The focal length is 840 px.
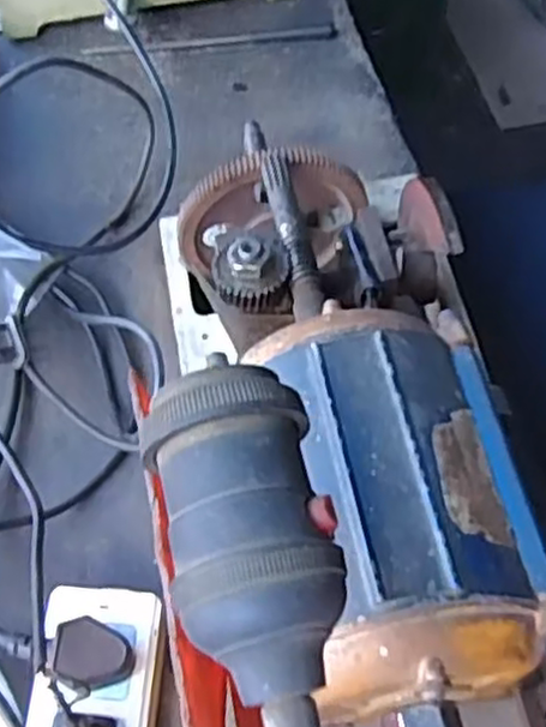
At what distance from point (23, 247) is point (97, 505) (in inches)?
5.77

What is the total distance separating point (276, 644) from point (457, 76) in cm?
164.4

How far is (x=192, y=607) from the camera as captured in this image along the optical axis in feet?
0.563

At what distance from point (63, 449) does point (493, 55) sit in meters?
1.511

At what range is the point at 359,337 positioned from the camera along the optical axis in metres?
0.284

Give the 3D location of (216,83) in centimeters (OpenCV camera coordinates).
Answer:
(-4.0, -19.0, 59.5)

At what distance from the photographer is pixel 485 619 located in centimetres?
23.9

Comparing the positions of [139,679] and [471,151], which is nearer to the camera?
[139,679]

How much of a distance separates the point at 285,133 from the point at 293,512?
17.05 inches

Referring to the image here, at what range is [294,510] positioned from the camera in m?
0.177

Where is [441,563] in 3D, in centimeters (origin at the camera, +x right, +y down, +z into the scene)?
(4.8, 5.8, 24.1)

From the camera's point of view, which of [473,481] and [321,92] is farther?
[321,92]

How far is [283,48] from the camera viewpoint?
606 millimetres

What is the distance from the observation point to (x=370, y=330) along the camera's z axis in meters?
0.288

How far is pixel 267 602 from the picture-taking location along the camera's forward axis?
0.166 m

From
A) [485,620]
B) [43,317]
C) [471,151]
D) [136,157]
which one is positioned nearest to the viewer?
[485,620]

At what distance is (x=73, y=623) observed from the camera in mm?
348

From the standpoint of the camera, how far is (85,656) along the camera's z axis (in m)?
0.339

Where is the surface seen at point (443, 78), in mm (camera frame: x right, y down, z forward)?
(311, -521, 1648)

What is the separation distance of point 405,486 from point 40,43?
1.633 feet

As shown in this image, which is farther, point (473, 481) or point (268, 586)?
point (473, 481)

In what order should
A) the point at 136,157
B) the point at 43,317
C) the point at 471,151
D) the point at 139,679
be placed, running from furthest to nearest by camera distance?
the point at 471,151 → the point at 136,157 → the point at 43,317 → the point at 139,679

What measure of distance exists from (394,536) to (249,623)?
8.8 cm
